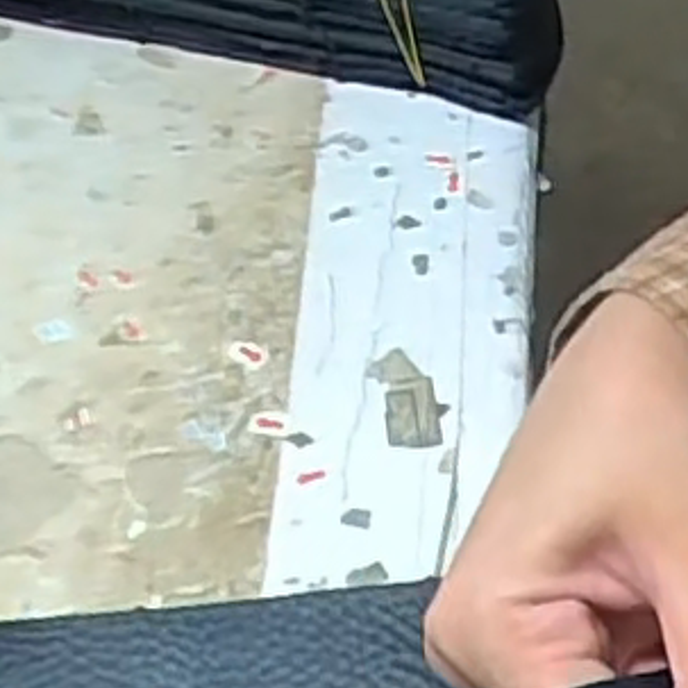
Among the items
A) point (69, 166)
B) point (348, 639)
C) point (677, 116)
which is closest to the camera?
point (348, 639)

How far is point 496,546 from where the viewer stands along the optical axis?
255 mm

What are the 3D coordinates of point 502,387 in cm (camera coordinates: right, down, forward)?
(4.4, 1.2, 37.5)

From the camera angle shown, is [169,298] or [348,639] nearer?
[348,639]

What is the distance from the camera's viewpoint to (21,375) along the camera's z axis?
387 millimetres

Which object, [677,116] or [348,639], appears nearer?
[348,639]

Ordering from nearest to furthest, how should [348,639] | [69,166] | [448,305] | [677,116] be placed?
[348,639] → [448,305] → [69,166] → [677,116]

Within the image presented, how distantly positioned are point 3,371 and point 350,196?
0.113 meters

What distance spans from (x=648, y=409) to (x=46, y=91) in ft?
0.875

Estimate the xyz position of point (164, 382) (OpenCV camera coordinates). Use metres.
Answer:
(-0.049, 0.010, 0.382)

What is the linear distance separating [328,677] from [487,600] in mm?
88

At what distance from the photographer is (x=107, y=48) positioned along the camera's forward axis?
0.465 metres

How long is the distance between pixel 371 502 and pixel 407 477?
1.2 centimetres

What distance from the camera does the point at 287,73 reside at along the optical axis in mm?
449

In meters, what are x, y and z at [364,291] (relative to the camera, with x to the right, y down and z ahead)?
(0.006, -0.015, 0.397)

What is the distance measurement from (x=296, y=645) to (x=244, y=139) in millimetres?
173

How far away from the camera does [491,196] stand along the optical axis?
41.5 centimetres

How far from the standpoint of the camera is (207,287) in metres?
0.400

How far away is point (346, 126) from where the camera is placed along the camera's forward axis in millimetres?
437

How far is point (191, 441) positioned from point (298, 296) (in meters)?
0.054

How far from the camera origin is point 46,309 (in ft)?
1.311

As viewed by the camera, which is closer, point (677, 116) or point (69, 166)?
point (69, 166)

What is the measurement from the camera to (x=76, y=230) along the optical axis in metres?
0.416
